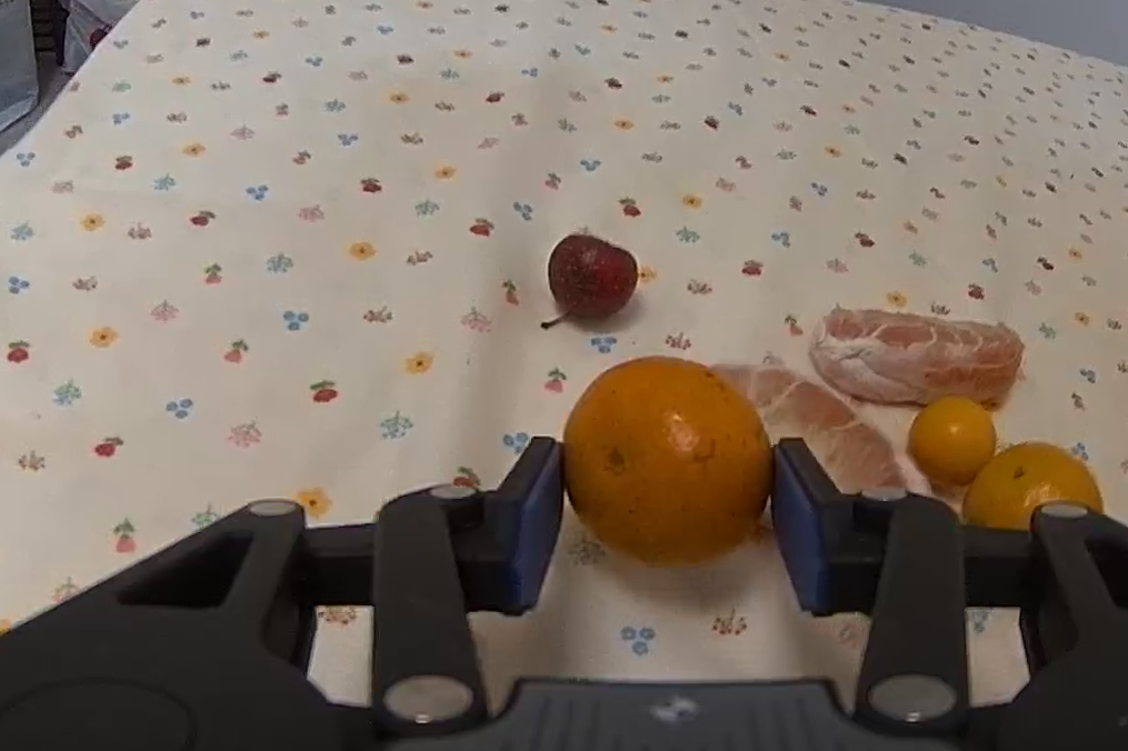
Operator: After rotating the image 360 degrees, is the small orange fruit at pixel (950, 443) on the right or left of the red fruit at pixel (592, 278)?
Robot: right
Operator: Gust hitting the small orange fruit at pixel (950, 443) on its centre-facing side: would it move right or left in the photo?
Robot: right
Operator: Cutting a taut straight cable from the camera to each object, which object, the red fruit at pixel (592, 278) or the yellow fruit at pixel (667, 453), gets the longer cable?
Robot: the red fruit
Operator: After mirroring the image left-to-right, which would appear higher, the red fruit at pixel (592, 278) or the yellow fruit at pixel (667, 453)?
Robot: the red fruit
